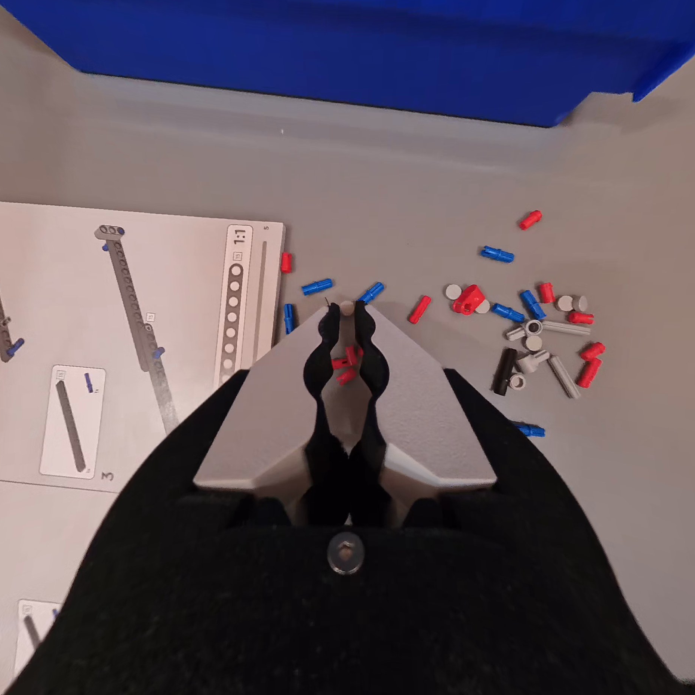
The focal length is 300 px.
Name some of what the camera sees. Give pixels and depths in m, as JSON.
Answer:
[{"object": "open instruction booklet", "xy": [140, 334], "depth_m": 0.160}]

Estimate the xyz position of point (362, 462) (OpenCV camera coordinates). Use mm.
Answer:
(7, 57, 151)

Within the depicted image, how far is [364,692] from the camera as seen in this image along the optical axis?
1.48 inches

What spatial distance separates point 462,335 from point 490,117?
11.3cm

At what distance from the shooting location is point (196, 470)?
67 mm

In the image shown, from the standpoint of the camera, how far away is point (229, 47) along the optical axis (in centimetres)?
13.6

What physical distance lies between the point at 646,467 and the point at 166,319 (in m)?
0.252

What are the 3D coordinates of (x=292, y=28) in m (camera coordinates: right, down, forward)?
(-0.022, -0.131, 0.122)

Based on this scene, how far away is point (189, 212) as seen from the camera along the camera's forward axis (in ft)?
0.536

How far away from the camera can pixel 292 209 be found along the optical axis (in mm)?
161

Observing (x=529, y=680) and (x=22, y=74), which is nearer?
(x=529, y=680)

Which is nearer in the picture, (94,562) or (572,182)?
(94,562)

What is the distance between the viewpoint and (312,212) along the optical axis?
16.0 cm

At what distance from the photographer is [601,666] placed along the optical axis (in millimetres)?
39

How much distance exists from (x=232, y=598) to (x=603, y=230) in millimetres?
206

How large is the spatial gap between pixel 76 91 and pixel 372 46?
0.556 feet

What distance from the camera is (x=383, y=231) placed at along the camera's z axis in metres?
0.158

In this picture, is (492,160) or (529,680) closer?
(529,680)
